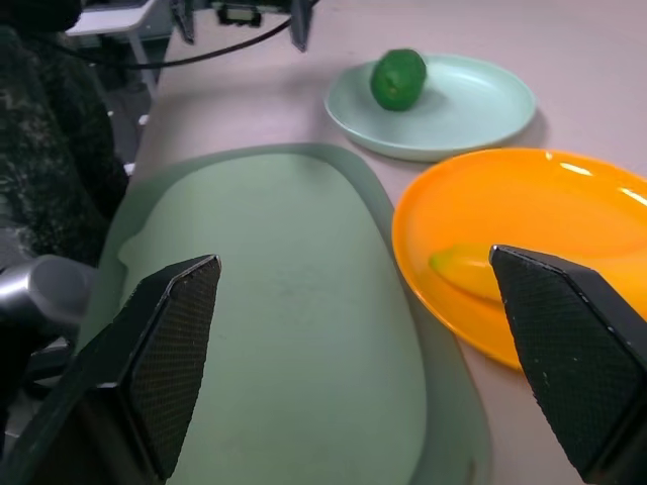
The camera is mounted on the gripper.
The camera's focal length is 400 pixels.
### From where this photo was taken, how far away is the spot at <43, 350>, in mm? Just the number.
414

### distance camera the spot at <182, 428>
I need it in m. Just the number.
0.07

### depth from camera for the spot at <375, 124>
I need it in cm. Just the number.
38

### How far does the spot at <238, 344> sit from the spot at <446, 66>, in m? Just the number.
0.37

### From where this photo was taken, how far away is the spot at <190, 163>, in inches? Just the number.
14

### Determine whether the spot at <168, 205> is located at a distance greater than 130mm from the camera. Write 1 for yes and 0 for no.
1

